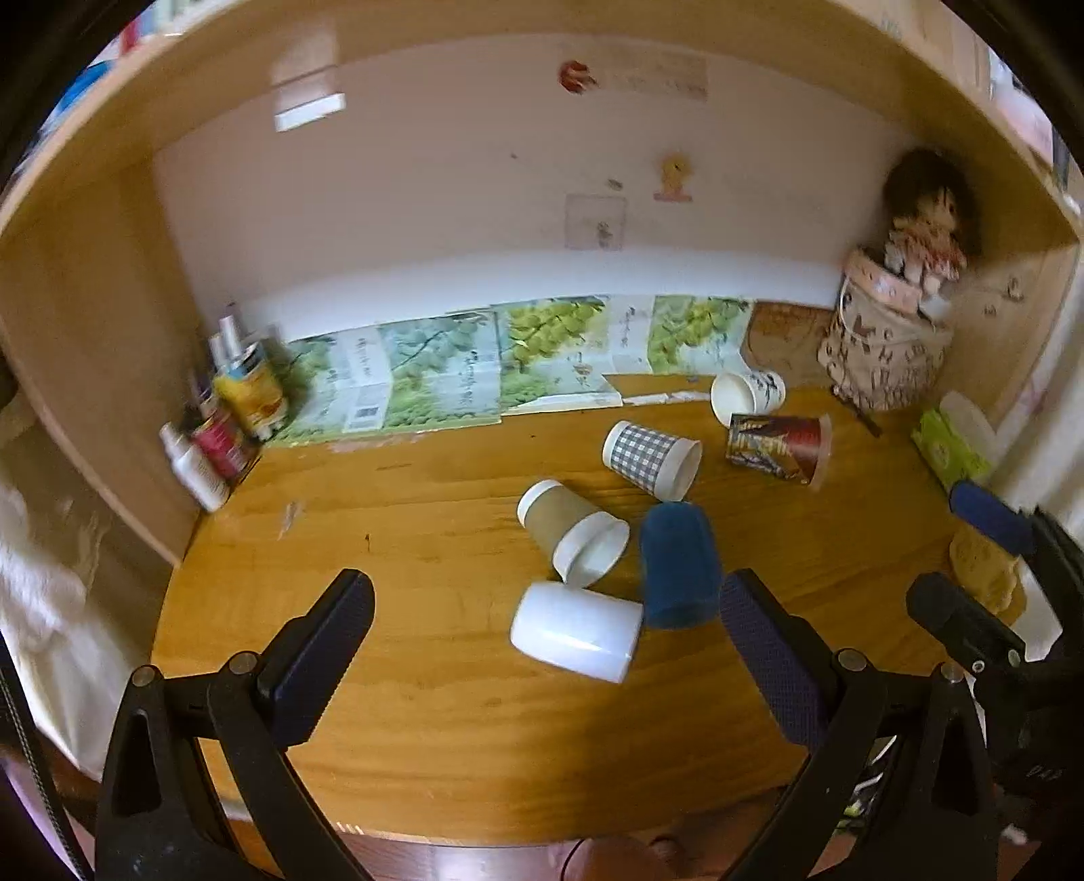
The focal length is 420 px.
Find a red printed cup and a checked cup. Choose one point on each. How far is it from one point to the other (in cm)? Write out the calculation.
Red printed cup: pixel (778, 441), depth ~ 37.9 cm
Checked cup: pixel (650, 456), depth ~ 37.9 cm
Difference across the image ~ 14.3 cm
Depth difference = 37.9 - 37.9 = 0.0 cm
Straight-line distance = sqrt(difference across the image**2 + depth difference**2) = sqrt(14.3**2 + 0.0**2) = 14.3 cm
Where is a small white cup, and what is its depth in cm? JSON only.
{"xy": [745, 395], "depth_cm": 43.8}
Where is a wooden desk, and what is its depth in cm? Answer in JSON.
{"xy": [433, 685], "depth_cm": 29.3}
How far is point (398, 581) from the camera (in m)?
0.360
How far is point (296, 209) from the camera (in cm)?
35.8
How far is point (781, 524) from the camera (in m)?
0.382
